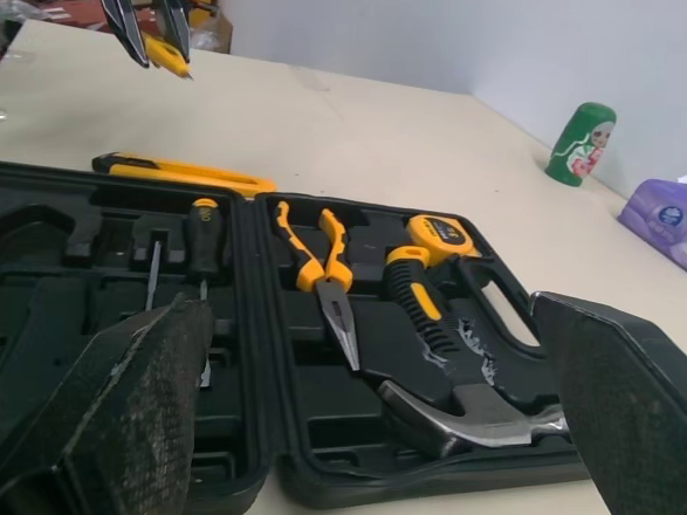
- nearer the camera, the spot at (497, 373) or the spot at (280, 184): the spot at (497, 373)
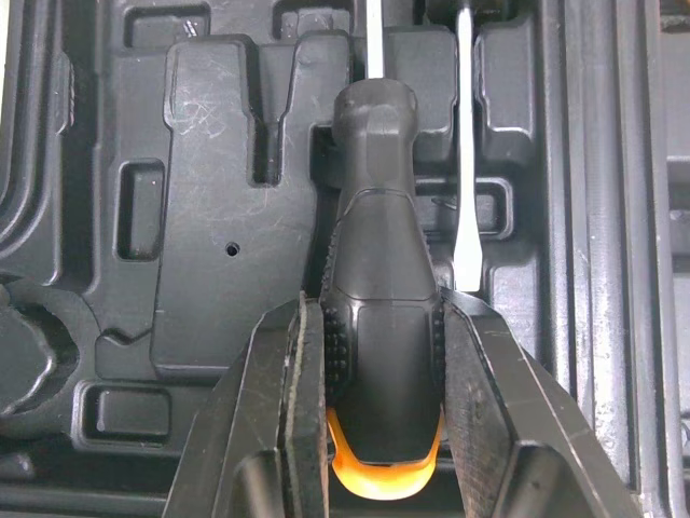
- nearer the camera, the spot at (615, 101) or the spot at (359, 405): the spot at (359, 405)
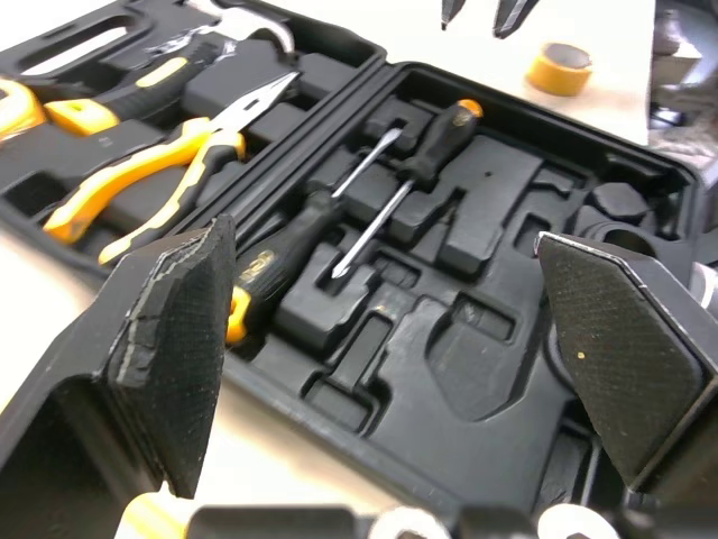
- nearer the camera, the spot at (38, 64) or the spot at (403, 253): the spot at (403, 253)
